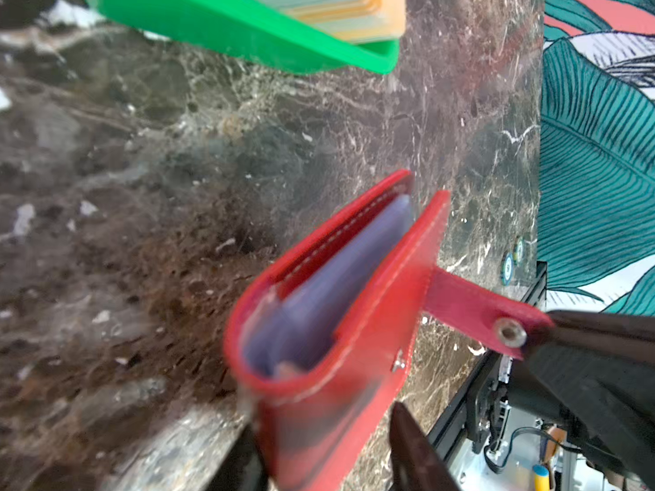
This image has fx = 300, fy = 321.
Q: Along the approach direction, how far must the gripper still advance to reach the marble?
a. 9 mm
b. 5 mm
c. 15 mm
d. 26 mm
A: d.
Q: Do you need to move left to be aligned with the marble?
a. Yes
b. No
A: a.
Q: To aim straight at the marble, how far up or down in the gripper's own frame should the gripper travel?
a. 69 mm down
b. 69 mm up
A: b.
